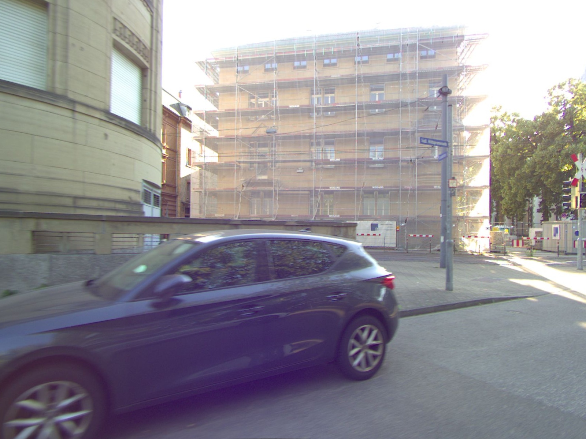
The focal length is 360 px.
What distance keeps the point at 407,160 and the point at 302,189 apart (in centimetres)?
811

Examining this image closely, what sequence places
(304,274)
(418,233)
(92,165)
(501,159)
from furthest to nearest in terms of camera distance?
(501,159)
(418,233)
(92,165)
(304,274)

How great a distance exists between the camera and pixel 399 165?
27.6 meters

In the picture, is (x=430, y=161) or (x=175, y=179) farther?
(x=175, y=179)

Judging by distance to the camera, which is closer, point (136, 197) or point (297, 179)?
point (136, 197)

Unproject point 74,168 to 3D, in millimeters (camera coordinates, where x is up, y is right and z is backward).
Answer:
(1045, -4699, -7498)

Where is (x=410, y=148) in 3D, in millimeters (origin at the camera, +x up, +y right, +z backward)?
(4833, 8256, -26024)

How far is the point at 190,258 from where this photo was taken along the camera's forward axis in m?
2.89

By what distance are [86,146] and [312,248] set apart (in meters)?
6.48

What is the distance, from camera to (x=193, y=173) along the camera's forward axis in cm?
2844

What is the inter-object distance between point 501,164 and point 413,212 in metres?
26.5

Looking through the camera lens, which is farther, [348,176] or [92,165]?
[348,176]

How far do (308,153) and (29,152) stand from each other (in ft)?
74.0

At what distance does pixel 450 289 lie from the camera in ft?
28.7

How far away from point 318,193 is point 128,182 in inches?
818

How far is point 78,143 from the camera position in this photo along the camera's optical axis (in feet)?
24.8

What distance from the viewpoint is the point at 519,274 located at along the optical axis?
12.7 m

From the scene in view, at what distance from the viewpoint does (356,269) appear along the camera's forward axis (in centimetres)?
378

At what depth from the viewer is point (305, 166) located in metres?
28.7

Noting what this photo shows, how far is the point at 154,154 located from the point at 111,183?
241 centimetres

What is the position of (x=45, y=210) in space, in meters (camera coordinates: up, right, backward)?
(0.16, -4.54, -6.39)

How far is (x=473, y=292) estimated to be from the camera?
8.66 meters

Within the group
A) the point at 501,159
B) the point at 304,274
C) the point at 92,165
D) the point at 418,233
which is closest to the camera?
the point at 304,274
